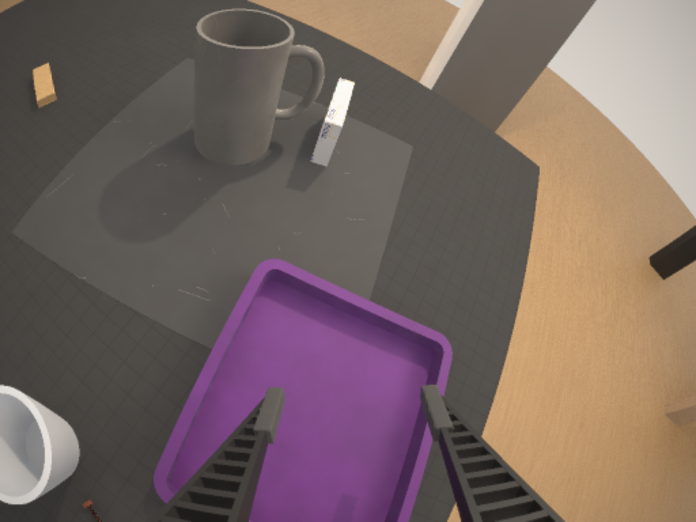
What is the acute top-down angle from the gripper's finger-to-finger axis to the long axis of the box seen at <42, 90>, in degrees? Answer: 50
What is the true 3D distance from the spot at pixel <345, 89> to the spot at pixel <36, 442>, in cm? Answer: 37
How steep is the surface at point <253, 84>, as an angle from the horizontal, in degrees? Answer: 90
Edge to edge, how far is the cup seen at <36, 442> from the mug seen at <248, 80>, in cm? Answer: 22
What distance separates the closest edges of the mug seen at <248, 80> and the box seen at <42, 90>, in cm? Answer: 18
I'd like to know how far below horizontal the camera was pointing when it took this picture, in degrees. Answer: 56
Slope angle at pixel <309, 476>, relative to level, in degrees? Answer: 0
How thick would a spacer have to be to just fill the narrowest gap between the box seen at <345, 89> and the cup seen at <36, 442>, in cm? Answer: 28
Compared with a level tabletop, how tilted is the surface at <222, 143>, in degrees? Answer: 90
